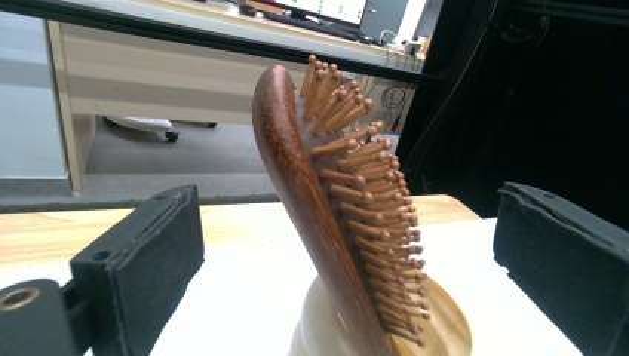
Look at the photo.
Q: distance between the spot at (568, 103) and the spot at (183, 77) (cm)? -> 137.3
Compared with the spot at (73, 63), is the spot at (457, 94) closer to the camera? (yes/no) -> No
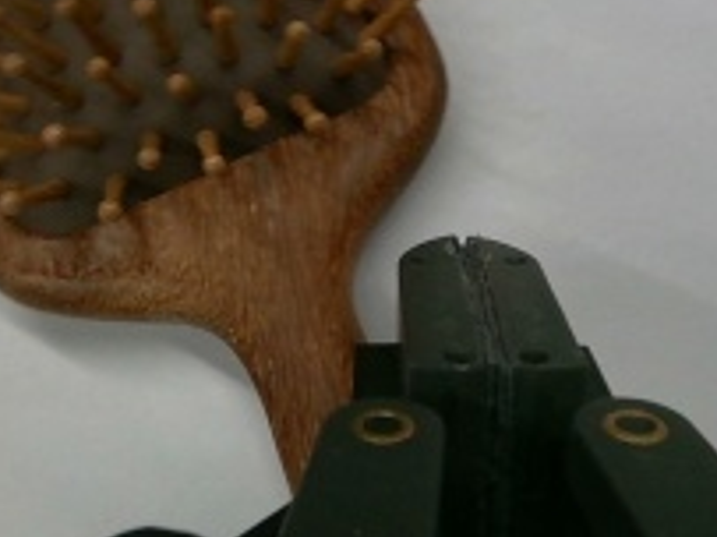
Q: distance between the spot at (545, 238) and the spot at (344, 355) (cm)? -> 4.9
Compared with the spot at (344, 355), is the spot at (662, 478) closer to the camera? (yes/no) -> Yes
